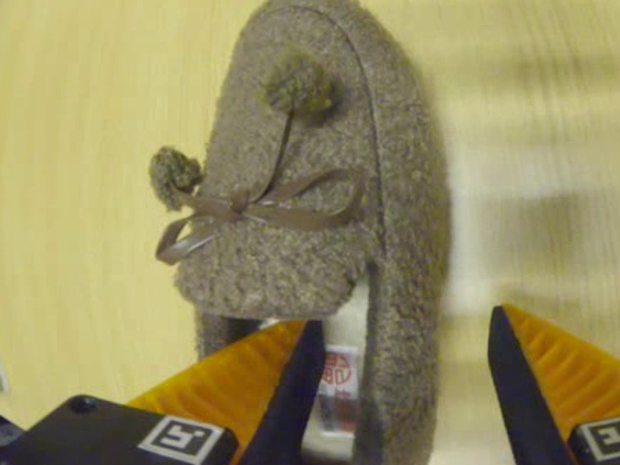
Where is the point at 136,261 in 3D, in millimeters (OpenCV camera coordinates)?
(-103, 23, 256)

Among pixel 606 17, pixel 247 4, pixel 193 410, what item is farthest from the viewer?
pixel 247 4

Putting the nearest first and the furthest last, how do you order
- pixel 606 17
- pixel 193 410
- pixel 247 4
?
pixel 193 410, pixel 606 17, pixel 247 4

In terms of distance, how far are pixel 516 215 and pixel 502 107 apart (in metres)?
0.056

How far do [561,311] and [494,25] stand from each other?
0.156m

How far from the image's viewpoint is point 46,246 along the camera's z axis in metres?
0.298

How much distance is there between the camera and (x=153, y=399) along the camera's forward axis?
107 mm

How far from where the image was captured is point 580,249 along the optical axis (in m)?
0.164

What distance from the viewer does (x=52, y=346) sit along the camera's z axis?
294 millimetres

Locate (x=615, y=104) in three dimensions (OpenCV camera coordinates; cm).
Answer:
(13.2, -6.0, 15.9)

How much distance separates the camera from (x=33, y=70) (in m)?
0.330

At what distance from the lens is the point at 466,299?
0.601 ft

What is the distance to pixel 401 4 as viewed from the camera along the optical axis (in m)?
0.202

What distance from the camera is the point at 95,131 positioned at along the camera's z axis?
0.930 feet

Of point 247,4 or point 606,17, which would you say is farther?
point 247,4

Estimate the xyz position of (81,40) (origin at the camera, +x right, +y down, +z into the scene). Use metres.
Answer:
(-0.195, -0.160, 0.304)

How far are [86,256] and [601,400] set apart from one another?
0.942 ft

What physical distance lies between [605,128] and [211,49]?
0.220 meters

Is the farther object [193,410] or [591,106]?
[591,106]

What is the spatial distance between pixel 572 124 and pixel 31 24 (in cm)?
47.1

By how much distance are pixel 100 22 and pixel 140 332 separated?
259 mm

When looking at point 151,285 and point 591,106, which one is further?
point 151,285

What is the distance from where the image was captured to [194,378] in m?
0.120
